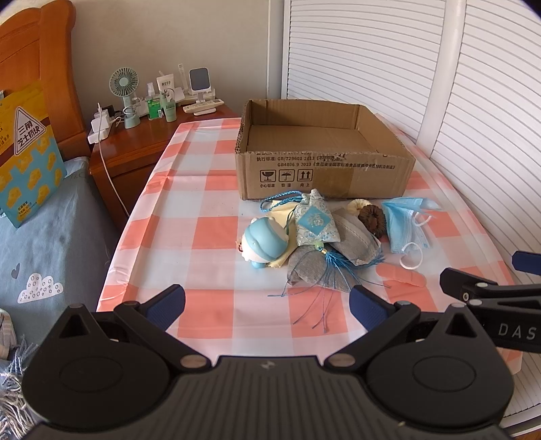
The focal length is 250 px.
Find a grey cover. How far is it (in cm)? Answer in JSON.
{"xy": [68, 243], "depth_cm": 39.9}
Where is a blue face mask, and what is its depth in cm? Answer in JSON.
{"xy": [406, 236], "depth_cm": 28.7}
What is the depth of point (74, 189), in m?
0.51
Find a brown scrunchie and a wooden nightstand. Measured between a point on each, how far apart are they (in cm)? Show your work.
Brown scrunchie: at (371, 216), depth ≈ 31.0 cm
Wooden nightstand: at (132, 152), depth ≈ 58.3 cm
Gap across the image ≈ 52.8 cm
Depth gap = 58.3 - 31.0 = 27.3 cm
Straight-line distance = sqrt(gap across the image^2 + depth gap^2) = sqrt(52.8^2 + 27.3^2) = 59.4 cm
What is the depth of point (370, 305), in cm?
10.5
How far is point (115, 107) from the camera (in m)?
0.77
